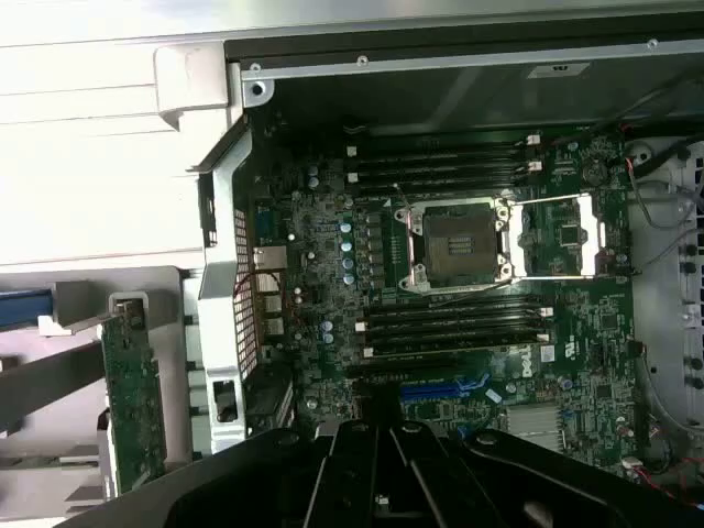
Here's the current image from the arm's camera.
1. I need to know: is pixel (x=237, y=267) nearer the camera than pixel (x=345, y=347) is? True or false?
True.
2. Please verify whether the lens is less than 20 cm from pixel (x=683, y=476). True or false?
False.
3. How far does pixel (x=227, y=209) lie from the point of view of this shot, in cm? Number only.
21.6
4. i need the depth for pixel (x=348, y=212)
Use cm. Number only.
35.0
